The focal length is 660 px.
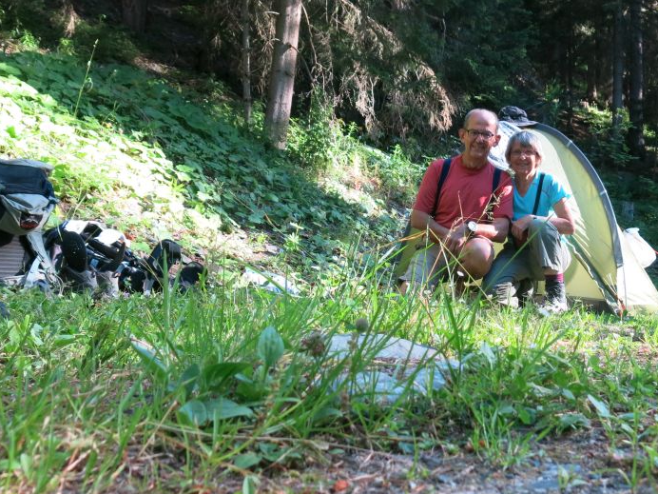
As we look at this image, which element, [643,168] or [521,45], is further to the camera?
[643,168]

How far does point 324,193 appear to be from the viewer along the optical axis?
30.8 ft

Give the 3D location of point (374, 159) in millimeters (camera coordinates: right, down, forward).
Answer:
(811, -1557, 11591)

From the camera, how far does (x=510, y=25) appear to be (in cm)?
1859

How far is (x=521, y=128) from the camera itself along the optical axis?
21.6 ft

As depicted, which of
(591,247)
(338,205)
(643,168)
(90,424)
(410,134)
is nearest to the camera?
(90,424)

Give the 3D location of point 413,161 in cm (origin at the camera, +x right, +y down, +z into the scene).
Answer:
(167, -169, 1279)

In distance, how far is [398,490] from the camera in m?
1.34

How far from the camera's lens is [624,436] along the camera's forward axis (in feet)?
5.07

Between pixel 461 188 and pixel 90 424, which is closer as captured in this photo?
pixel 90 424

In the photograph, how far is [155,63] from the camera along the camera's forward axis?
1249 cm

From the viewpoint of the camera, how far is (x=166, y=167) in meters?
7.48

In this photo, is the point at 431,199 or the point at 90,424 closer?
the point at 90,424

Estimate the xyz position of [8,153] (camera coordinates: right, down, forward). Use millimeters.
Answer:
(-2828, -831, 6083)

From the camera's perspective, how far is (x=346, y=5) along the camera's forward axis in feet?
33.5

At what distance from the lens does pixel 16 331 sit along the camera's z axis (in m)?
2.36

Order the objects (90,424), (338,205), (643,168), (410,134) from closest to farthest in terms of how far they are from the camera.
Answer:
(90,424)
(338,205)
(410,134)
(643,168)

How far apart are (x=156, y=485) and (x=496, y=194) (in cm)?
336

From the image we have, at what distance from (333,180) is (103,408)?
867 centimetres

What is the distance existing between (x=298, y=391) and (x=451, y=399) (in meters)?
0.40

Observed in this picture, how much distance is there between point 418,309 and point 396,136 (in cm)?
1064

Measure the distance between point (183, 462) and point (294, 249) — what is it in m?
5.45

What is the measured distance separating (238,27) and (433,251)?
27.2 ft
